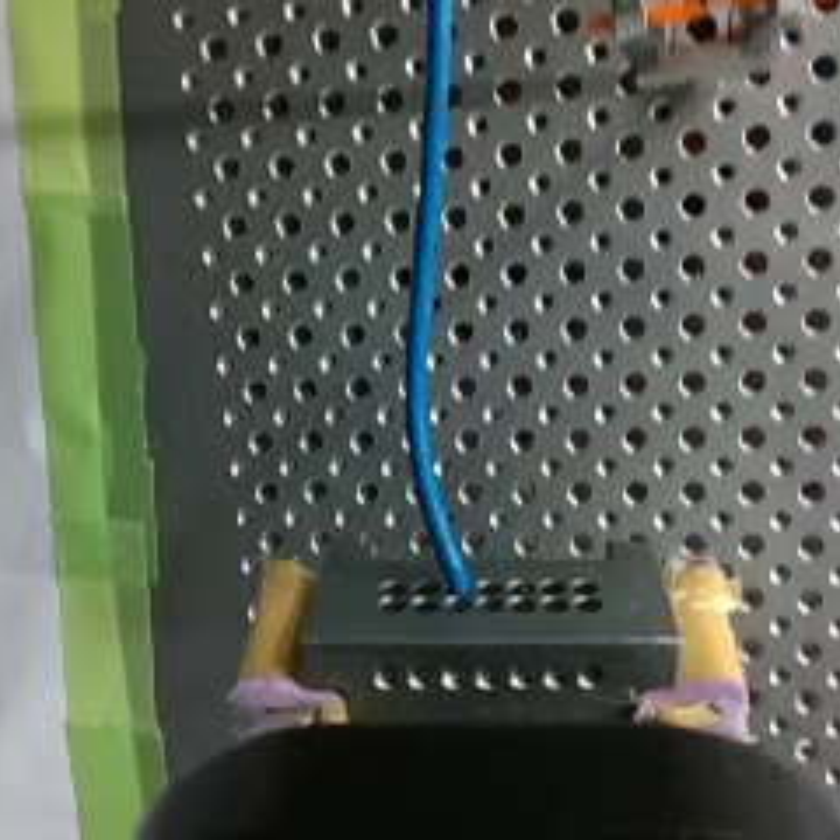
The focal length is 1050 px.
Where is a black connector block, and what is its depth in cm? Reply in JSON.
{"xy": [488, 659], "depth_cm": 10.2}
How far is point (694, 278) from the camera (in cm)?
33.9
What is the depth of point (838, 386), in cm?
33.9
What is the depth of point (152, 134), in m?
0.359
